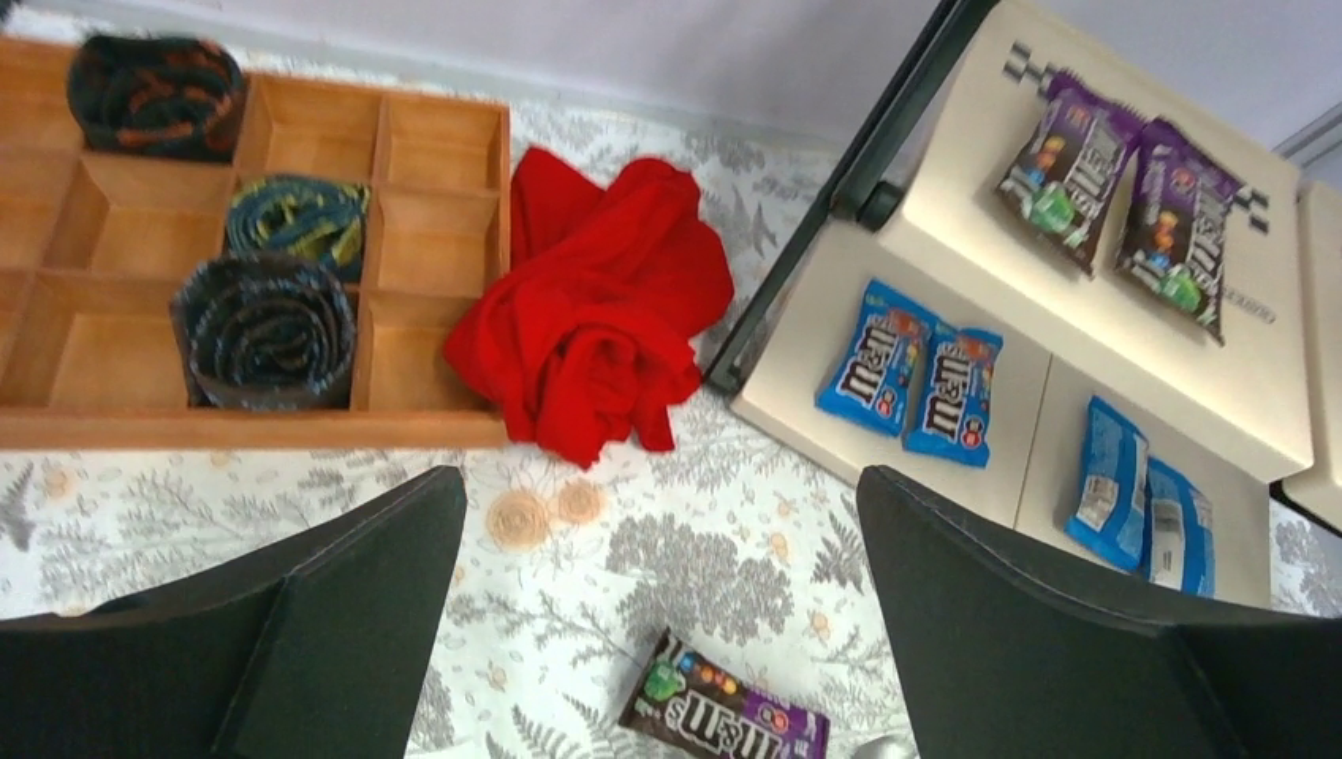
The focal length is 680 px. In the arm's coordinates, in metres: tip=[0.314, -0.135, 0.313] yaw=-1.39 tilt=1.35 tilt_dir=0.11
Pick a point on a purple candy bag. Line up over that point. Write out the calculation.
Purple candy bag: at (1171, 252)
Where the gripper would land: (525, 635)
Offset right in the picture ≈ 0.274 m
Offset up in the picture ≈ 0.158 m
Picture right, in the arm's axes = (cos(yaw), sin(yaw)) = (cos(-1.39), sin(-1.39)) = (0.180, -0.984)
Picture up, in the arm's axes = (-sin(yaw), cos(yaw)) = (0.984, 0.180)
Move = offset right × picture right + offset up × picture up = 0.274 × (0.180, -0.984) + 0.158 × (0.984, 0.180) = (0.205, -0.241) m
Target = tip + move = (0.314, -0.135) + (0.205, -0.241) = (0.519, -0.376) m
Distance to move = √(0.205² + (-0.241)²) = 0.316 m
Lined up to begin with (within 0.02 m)? 0.316 ≥ 0.02, so no
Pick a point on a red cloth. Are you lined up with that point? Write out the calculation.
Red cloth: at (570, 348)
Where the gripper would land: (525, 635)
Offset right in the picture ≈ 0.001 m
Offset up in the picture ≈ 0.139 m
Picture right, in the arm's axes = (cos(yaw), sin(yaw)) = (cos(-1.39), sin(-1.39)) = (0.180, -0.984)
Picture up, in the arm's axes = (-sin(yaw), cos(yaw)) = (0.984, 0.180)
Move = offset right × picture right + offset up × picture up = 0.001 × (0.180, -0.984) + 0.139 × (0.984, 0.180) = (0.137, 0.024) m
Target = tip + move = (0.314, -0.135) + (0.137, 0.024) = (0.451, -0.111) m
Distance to move = √(0.137² + 0.024²) = 0.139 m
Lined up (within 0.02 m)? 0.139 ≥ 0.02, so no
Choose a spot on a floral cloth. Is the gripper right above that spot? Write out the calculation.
Floral cloth: at (701, 541)
Where the gripper would land: (525, 635)
Offset right in the picture ≈ 0.112 m
Offset up in the picture ≈ 0.064 m
Picture right, in the arm's axes = (cos(yaw), sin(yaw)) = (cos(-1.39), sin(-1.39)) = (0.180, -0.984)
Picture up, in the arm's axes = (-sin(yaw), cos(yaw)) = (0.984, 0.180)
Move = offset right × picture right + offset up × picture up = 0.112 × (0.180, -0.984) + 0.064 × (0.984, 0.180) = (0.083, -0.099) m
Target = tip + move = (0.314, -0.135) + (0.083, -0.099) = (0.397, -0.234) m
Distance to move = √(0.083² + (-0.099)²) = 0.129 m
Lined up (within 0.02 m)? 0.129 ≥ 0.02, so no
